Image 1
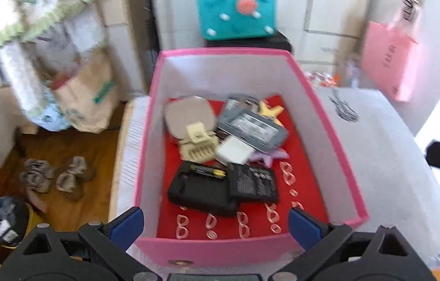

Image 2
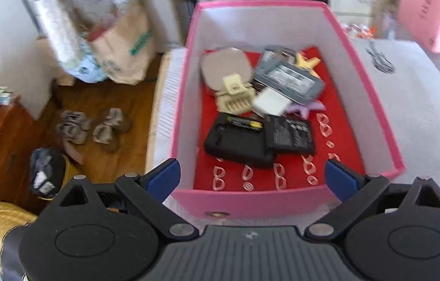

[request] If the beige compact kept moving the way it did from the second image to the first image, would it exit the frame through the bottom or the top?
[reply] The bottom
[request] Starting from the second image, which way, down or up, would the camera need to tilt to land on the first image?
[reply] Up
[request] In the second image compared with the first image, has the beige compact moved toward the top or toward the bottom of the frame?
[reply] Toward the top
